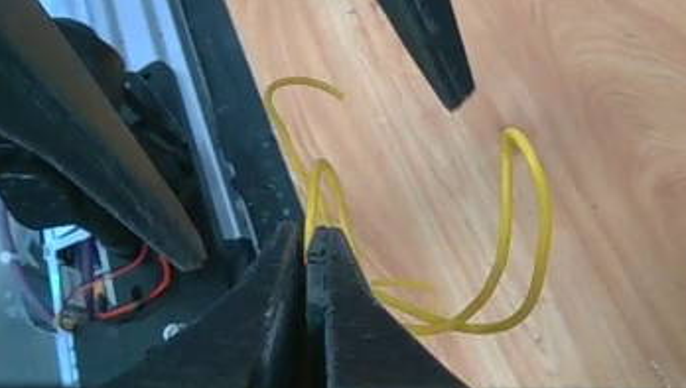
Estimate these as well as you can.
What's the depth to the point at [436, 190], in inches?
That's 16.8 inches.

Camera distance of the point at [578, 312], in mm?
About 372 millimeters from the camera.

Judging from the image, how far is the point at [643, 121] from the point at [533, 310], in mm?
Best guess: 102 millimeters.

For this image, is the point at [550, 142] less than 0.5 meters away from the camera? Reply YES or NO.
YES

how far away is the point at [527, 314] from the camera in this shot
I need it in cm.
38.1 centimeters.

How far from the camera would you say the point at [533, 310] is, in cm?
The point at [533, 310] sits about 38.1 centimeters away.

